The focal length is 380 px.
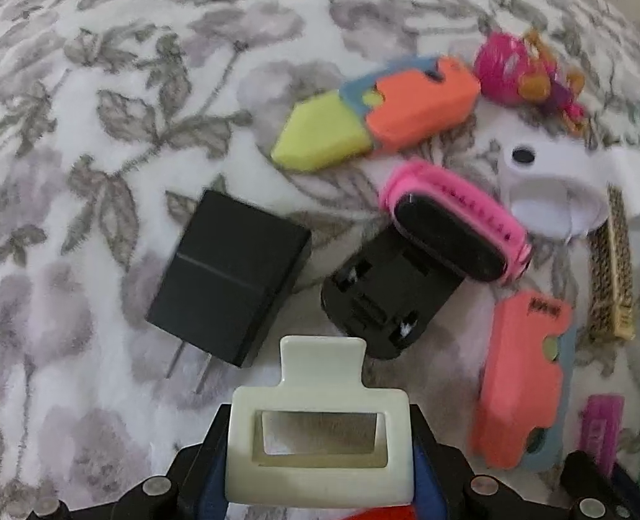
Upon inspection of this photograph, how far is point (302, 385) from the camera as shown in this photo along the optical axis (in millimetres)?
106

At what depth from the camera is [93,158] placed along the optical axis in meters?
0.164

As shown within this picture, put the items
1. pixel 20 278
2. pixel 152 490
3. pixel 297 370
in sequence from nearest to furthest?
pixel 152 490
pixel 297 370
pixel 20 278

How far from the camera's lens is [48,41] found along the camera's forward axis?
195 millimetres

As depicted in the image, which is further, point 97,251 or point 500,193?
point 500,193

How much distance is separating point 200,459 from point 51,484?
0.106 m

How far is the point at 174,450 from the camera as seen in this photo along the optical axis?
0.413ft

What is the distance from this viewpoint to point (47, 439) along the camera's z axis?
0.396 ft

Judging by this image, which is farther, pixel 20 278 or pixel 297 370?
pixel 20 278

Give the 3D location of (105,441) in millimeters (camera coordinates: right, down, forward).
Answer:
(-88, 70, 124)

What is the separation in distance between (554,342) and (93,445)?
195 mm

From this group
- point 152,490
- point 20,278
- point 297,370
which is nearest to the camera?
point 152,490

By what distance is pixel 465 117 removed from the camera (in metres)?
0.170

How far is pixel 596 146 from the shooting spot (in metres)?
0.192

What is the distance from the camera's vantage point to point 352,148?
0.523 ft

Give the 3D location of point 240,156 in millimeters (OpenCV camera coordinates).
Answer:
(-36, -48, 168)

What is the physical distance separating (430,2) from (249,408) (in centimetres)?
27.4

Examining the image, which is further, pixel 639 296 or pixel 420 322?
pixel 639 296

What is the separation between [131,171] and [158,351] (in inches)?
3.38

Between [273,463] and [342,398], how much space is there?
0.028m

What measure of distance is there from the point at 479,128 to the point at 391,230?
98 mm

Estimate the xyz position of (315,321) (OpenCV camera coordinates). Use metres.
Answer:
(-0.002, 0.024, 0.146)

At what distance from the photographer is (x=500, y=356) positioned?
133 millimetres
